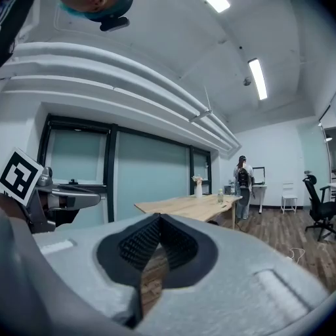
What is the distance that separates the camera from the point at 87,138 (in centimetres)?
110.6

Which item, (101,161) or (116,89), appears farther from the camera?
(101,161)

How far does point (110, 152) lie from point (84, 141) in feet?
1.384

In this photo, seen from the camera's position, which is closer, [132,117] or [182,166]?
[132,117]

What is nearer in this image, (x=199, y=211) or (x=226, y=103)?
(x=199, y=211)

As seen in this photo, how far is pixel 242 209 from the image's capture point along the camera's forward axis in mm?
2210

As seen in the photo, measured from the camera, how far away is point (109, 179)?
1.188 meters

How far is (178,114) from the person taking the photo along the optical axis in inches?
56.72

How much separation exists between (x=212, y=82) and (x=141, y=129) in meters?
2.390

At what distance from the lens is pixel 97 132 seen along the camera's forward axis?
1.150m

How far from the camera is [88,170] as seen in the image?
1.108 meters

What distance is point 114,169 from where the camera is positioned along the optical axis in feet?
4.384

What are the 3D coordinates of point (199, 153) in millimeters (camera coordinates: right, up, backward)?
(882, 395, -2749)

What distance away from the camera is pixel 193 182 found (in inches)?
91.99

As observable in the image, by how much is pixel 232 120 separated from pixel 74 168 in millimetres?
4975

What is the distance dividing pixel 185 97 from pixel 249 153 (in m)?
3.380

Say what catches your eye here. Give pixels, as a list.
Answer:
- office chair (321, 214)

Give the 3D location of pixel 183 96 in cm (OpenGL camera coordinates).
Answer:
(20.7, 89.2, -107.7)
